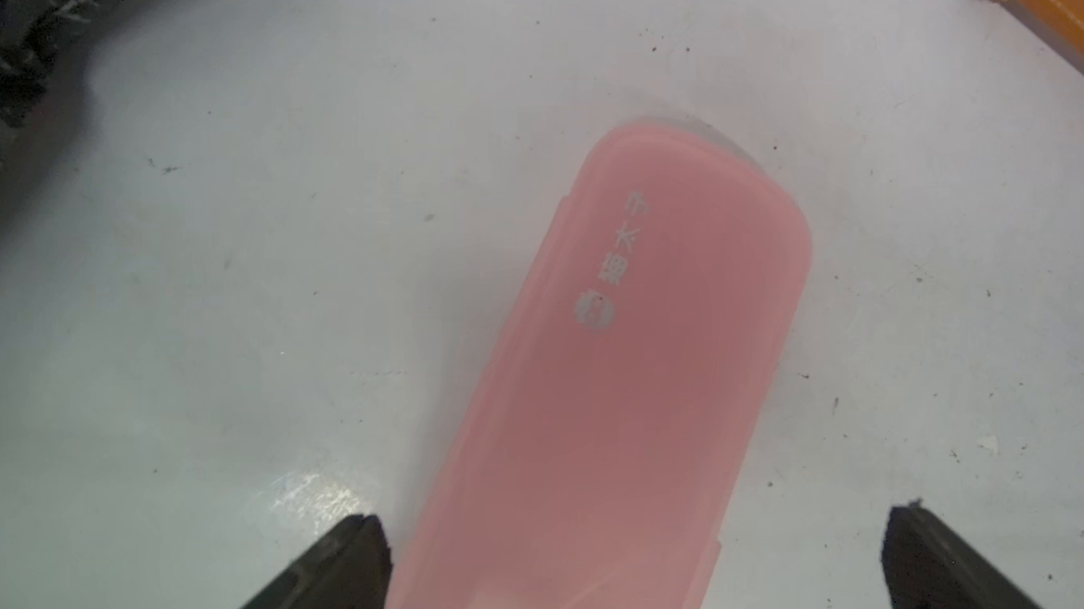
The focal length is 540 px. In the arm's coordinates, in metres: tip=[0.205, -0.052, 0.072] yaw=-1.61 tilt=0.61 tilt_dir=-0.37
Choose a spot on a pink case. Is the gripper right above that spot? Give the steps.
Pink case: at (553, 573)
Going straight down, the gripper lands at: (571, 439)
Offset right in the picture: about -0.006 m
Offset up in the picture: about -0.033 m
Picture right, in the arm's axes = (cos(yaw), sin(yaw)) = (cos(-1.61), sin(-1.61)) = (-0.039, -0.999)
Picture up, in the arm's axes = (-sin(yaw), cos(yaw)) = (0.999, -0.039)
Move = offset right * picture right + offset up * picture up = -0.006 * (-0.039, -0.999) + (-0.033) * (0.999, -0.039) = (-0.033, 0.007) m
Target = tip + move = (0.205, -0.052) + (-0.033, 0.007) = (0.172, -0.045) m
Length of the move = sqrt((-0.033)^2 + 0.007^2) = 0.034 m
Lined up (within 0.02 m)? 0.034 >= 0.02, so no
